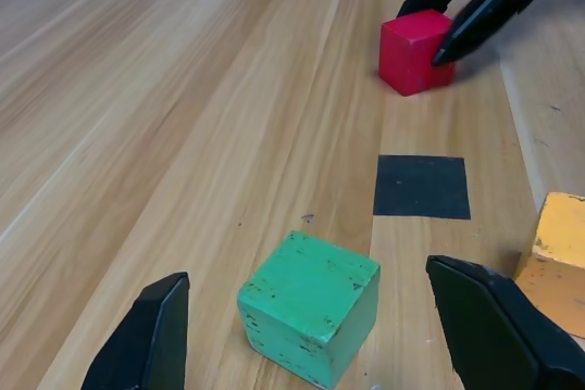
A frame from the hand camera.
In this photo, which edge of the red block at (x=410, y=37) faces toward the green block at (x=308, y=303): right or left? left
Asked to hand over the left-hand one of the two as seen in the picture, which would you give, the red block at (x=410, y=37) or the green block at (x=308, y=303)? the green block
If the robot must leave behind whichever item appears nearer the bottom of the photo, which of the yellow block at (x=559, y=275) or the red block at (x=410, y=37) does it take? the red block
